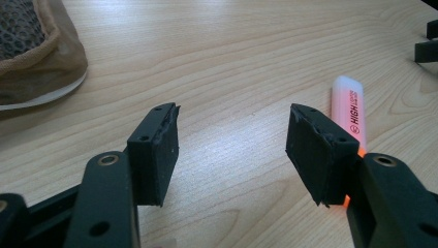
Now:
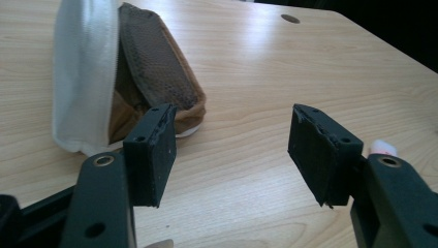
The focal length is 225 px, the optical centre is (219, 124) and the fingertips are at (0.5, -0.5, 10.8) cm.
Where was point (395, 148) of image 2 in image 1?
[361, 84]
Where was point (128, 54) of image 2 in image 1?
out of view
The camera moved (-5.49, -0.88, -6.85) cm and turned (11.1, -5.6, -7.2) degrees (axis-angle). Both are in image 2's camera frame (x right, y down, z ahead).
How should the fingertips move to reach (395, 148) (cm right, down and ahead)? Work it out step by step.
Match in image 1: (361, 84)
Lens distortion: small
Corrected for the turn = (361, 84) rotated by (-11.1, 5.6, 7.2) degrees = (394, 147)
Disparity in x = 394 - 395 = -1 px, too small to triangulate
Estimated depth ≈ 25.9 cm
Right of the camera ≈ 20.5 cm
Down from the camera ≈ 2.8 cm
Offset = (right, down, depth) - fingertips = (20.5, 2.8, 25.9) - (0.5, -0.5, 10.8) = (20.0, 3.3, 15.1) cm
Would the fingertips close on that exact spot? no
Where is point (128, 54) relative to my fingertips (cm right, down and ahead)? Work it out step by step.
Match in image 1: out of view, so can't triangulate
Estimated depth ≈ 18.6 cm
Right of the camera = (x - centre x) · depth / focal length = (128 - 219) · 18.6 / 225 = -7.5 cm
Down from the camera = (y - centre y) · depth / focal length = (54 - 124) · 18.6 / 225 = -5.8 cm
Offset = (right, down, depth) - fingertips = (-7.5, -5.8, 18.6) - (0.5, -0.5, 10.8) = (-8.0, -5.3, 7.8) cm
Would the fingertips close on that exact spot? no
